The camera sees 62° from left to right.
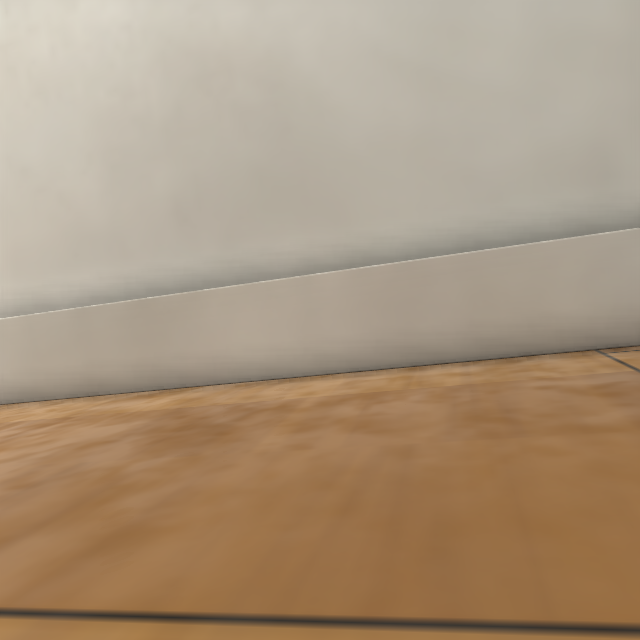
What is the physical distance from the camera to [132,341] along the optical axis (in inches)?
22.53

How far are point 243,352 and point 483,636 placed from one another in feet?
1.462

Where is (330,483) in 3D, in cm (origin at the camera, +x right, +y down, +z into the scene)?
(0.4, 6.6, 21.6)

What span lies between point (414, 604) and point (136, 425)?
12.14 inches

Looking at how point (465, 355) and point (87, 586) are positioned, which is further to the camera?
point (465, 355)

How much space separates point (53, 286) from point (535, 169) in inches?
22.02

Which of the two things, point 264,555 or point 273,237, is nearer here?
point 264,555

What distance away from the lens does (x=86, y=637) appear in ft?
0.427

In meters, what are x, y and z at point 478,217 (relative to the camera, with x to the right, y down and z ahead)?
(0.156, -0.101, 0.525)

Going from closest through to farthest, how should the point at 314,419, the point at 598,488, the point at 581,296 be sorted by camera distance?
the point at 598,488, the point at 314,419, the point at 581,296

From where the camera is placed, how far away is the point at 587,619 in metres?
0.113

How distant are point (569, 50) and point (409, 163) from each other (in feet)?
0.572

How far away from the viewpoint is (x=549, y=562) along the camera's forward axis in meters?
0.137

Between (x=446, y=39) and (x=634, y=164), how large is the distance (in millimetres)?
213

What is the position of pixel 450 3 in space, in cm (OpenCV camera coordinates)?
(12.7, -30.8, 51.8)

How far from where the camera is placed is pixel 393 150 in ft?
1.774

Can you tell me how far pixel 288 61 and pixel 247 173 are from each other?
0.123 meters

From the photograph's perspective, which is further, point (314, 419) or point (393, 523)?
point (314, 419)

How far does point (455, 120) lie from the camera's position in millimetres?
524

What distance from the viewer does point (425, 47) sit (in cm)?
52.6

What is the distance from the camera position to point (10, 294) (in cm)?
66.7

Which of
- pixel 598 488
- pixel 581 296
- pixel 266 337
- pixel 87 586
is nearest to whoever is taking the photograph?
pixel 87 586

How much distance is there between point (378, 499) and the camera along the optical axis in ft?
0.633
